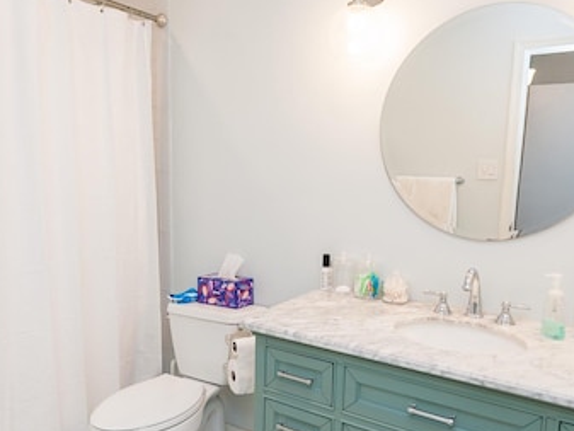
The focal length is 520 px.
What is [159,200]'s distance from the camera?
2.59 m

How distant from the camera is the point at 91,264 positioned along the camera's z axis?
7.20ft

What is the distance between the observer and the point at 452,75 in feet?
6.28

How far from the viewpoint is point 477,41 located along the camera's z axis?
6.12ft

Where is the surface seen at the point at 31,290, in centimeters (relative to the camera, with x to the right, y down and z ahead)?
(-100, 29, 192)

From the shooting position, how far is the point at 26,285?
1.90 m

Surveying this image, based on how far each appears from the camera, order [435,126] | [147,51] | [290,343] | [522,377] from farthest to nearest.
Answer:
[147,51] → [435,126] → [290,343] → [522,377]

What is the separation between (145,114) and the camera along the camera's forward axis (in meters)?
2.40

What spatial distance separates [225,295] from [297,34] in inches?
44.6

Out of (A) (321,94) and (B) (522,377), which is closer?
(B) (522,377)

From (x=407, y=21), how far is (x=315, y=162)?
0.61 meters

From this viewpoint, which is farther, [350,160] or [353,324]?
[350,160]

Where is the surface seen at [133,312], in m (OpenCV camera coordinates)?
(-0.74, 0.47, 2.43)

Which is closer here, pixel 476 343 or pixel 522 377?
pixel 522 377

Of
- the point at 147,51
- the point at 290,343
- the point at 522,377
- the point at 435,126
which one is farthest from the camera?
the point at 147,51

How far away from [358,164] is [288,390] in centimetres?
91

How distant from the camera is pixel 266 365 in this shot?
5.51ft

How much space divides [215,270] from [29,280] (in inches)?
33.9

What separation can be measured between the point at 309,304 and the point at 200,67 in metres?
1.22

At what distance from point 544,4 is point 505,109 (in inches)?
13.0

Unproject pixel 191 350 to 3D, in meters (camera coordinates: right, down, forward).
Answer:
(-0.43, 0.60, 2.26)

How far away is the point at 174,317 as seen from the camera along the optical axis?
228 centimetres

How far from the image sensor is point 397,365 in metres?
1.45
